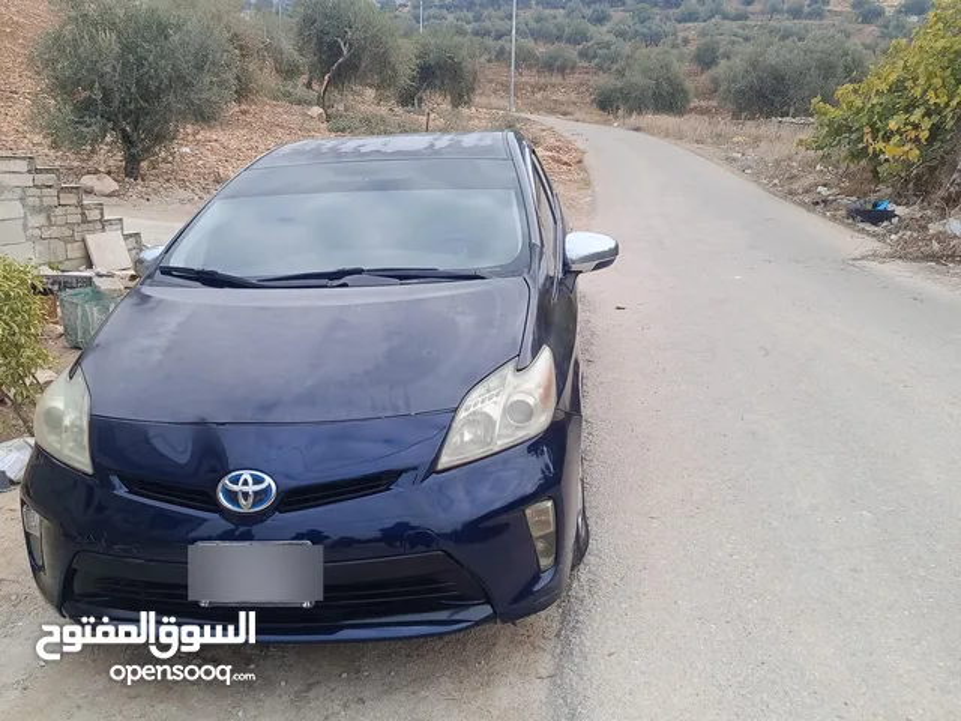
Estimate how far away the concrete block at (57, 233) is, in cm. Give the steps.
Edge pixels: (40, 232), (73, 232)
Real size ~ 32.0 cm
Size in the image = 73 - 40 = 33 px
Focal length ~ 850 px
Depth = focal length * real size / size in the image = 850 * 32.0 / 33 = 824.2 cm
